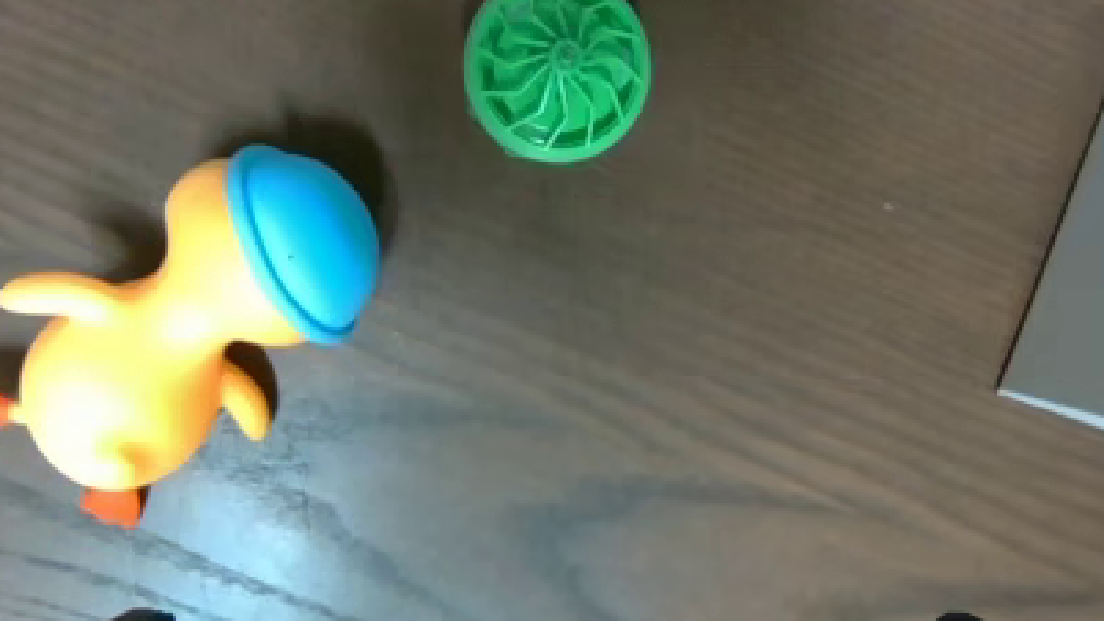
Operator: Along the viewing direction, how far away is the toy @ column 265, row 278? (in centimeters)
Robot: 21.3 centimeters
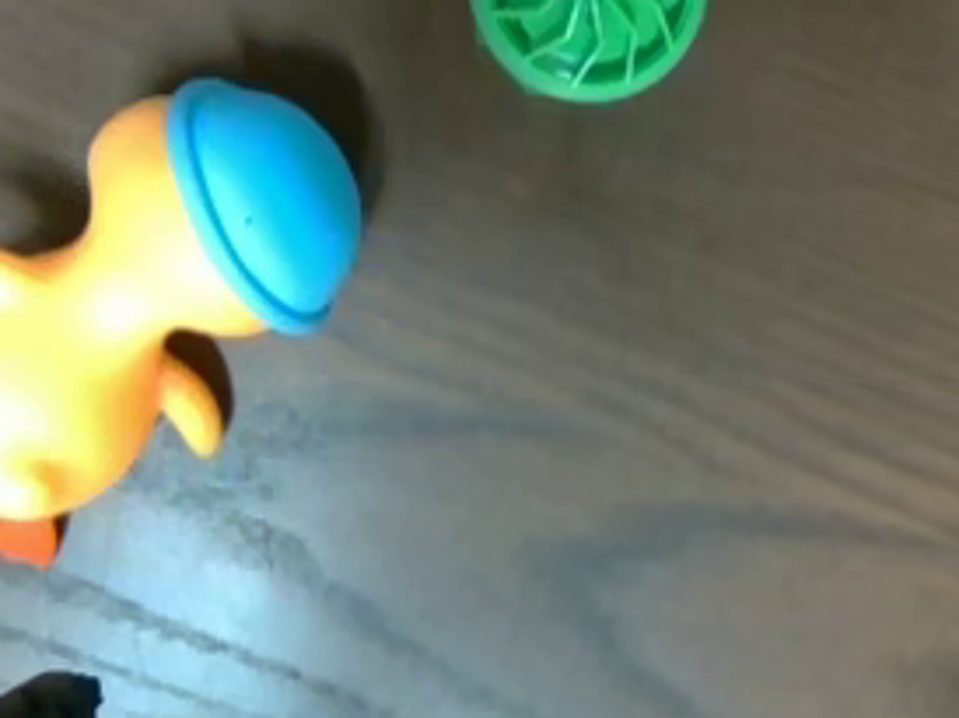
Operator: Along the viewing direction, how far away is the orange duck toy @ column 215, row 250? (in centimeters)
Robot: 21.3 centimeters
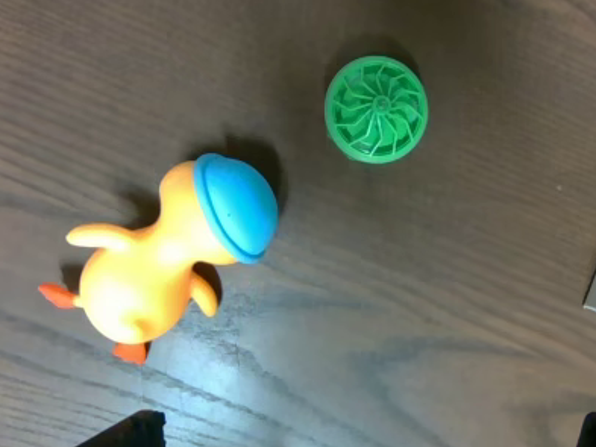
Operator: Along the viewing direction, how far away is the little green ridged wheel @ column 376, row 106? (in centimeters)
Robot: 23.8 centimeters
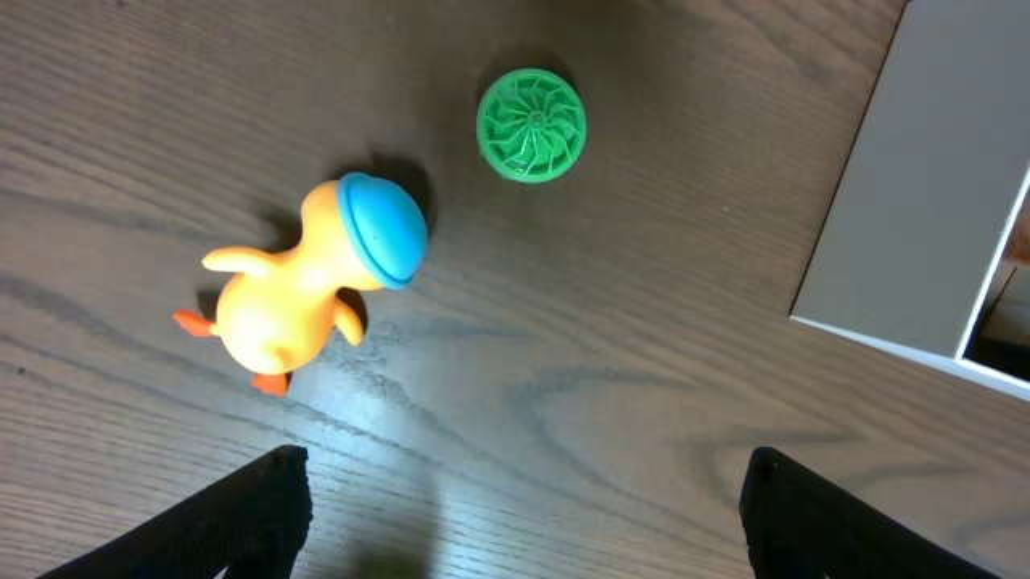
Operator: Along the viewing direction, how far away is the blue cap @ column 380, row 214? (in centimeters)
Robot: 21.6 centimeters
